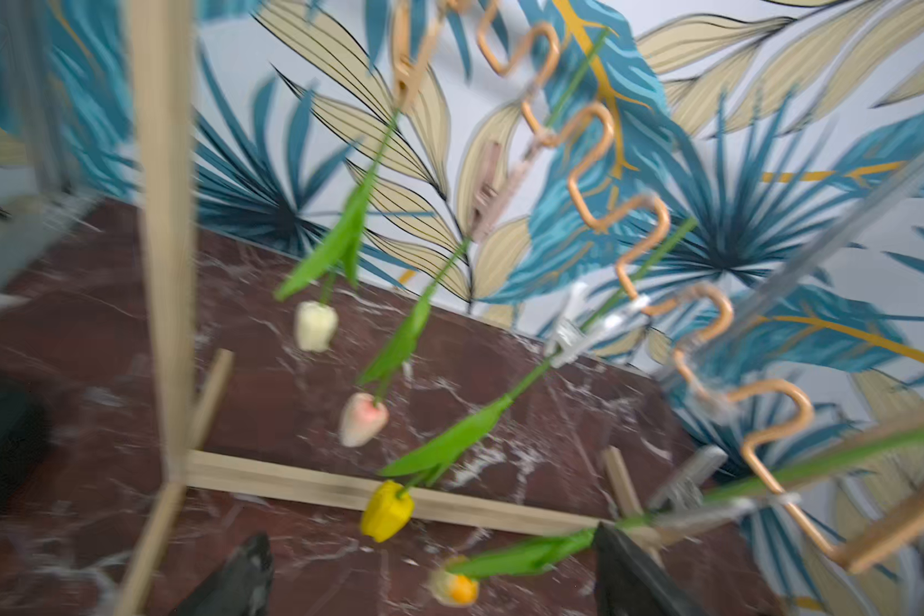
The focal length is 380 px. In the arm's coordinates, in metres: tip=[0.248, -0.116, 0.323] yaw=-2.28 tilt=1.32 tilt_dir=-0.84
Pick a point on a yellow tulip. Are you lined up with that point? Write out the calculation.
Yellow tulip: at (378, 524)
Spot straight below the gripper: below the picture
Error right in the picture ≈ 0.065 m
Error up in the picture ≈ 0.095 m
Picture right, in the arm's axes = (cos(yaw), sin(yaw)) = (cos(-2.28), sin(-2.28)) = (-0.651, -0.759)
Picture up, in the arm's axes = (-sin(yaw), cos(yaw)) = (0.759, -0.651)
Move = error right · picture right + error up · picture up = 0.065 · (-0.651, -0.759) + 0.095 · (0.759, -0.651) = (0.030, -0.111) m
Goal = tip + move = (0.248, -0.116) + (0.030, -0.111) = (0.278, -0.227) m
Length of the move = √(0.030² + (-0.111)²) = 0.115 m
Lined up (within 0.02 m)? 0.115 ≥ 0.02, so no
